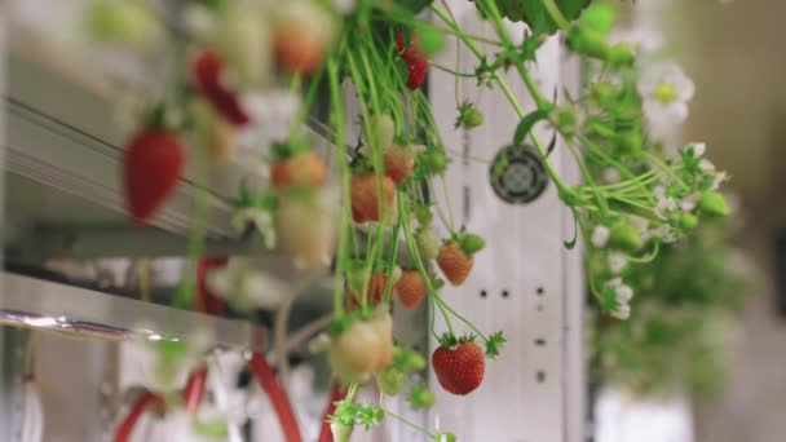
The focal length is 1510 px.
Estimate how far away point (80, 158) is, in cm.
99.3
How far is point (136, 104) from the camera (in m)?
0.648
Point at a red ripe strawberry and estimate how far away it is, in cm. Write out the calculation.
Position in the image: (150, 172)
Edges: (137, 222), (160, 129)
Size in the image = √((160 - 137)² + (222 - 129)²) = 96 px
True size ≈ 4.1 cm
Depth = focal length · true size / size in the image = 1510 · 4.1 / 96 = 64.5 cm
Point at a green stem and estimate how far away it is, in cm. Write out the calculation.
Position in the image: (345, 186)
Edges: (332, 60), (343, 315)
Size in the image = √((343 - 332)² + (315 - 60)²) = 255 px
True size ≈ 12.4 cm
Depth = focal length · true size / size in the image = 1510 · 12.4 / 255 = 73.4 cm
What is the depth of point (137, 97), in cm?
65.0
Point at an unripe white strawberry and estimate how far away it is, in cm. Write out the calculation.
Position in the image: (308, 225)
Edges: (308, 268), (309, 191)
Size in the image = √((309 - 308)² + (268 - 191)²) = 77 px
True size ≈ 3.3 cm
Depth = focal length · true size / size in the image = 1510 · 3.3 / 77 = 64.7 cm
